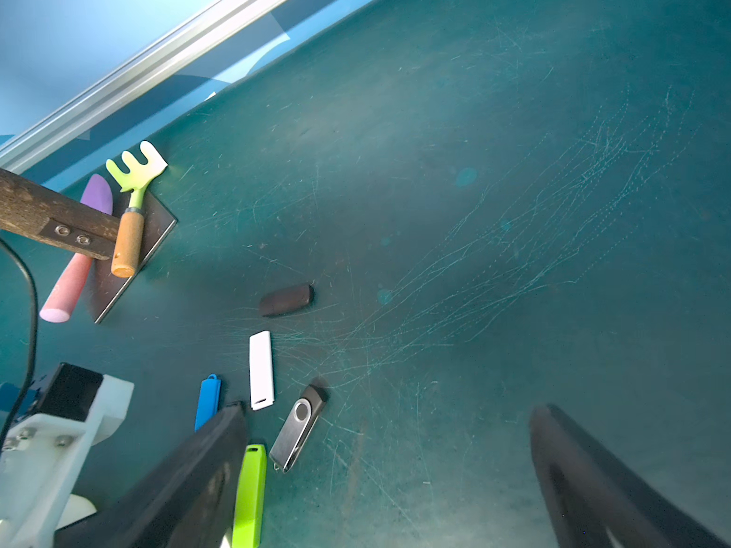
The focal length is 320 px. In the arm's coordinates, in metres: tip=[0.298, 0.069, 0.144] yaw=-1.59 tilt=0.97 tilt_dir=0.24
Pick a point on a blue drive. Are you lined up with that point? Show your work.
Blue drive: pixel (209, 392)
Going straight down, the gripper lands at: (453, 430)
Gap right in the picture ≈ -0.212 m
Gap up in the picture ≈ 0.025 m
Picture right, in the arm's axes = (cos(yaw), sin(yaw)) = (cos(-1.59), sin(-1.59)) = (-0.019, -1.000)
Picture up, in the arm's axes = (-sin(yaw), cos(yaw)) = (1.000, -0.019)
Move = gap right × picture right + gap up × picture up = -0.212 × (-0.019, -1.000) + 0.025 × (1.000, -0.019) = (0.029, 0.212) m
Goal = tip + move = (0.298, 0.069) + (0.029, 0.212) = (0.327, 0.281) m
Distance to move = √(0.029² + 0.212²) = 0.214 m
Lined up (within 0.02 m)? 0.214 ≥ 0.02, so no
